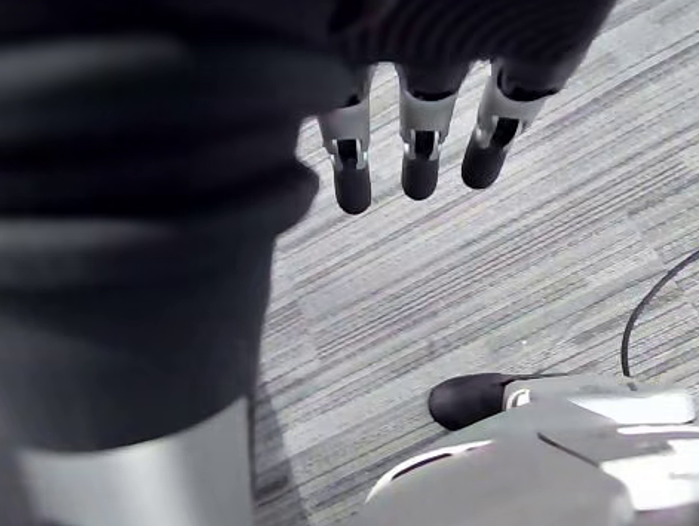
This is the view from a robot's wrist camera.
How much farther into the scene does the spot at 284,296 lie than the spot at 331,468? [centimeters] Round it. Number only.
11
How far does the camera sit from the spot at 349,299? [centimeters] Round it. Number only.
69
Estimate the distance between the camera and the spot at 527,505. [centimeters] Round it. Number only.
11
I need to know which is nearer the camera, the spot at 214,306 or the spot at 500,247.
spot at 214,306
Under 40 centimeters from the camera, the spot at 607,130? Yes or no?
No
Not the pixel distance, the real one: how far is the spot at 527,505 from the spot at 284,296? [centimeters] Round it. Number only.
64
